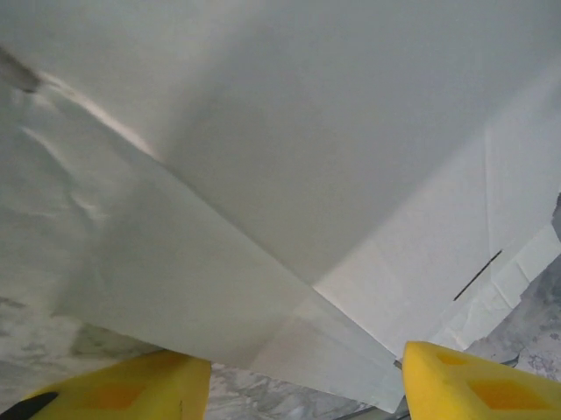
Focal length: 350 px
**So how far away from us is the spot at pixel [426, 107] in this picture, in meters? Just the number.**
0.088

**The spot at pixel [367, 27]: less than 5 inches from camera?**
yes

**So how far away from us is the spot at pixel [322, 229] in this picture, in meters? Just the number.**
0.090

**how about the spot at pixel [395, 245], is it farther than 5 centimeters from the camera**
yes

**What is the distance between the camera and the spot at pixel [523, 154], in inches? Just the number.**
5.5

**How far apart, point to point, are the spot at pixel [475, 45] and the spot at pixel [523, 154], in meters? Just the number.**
0.077

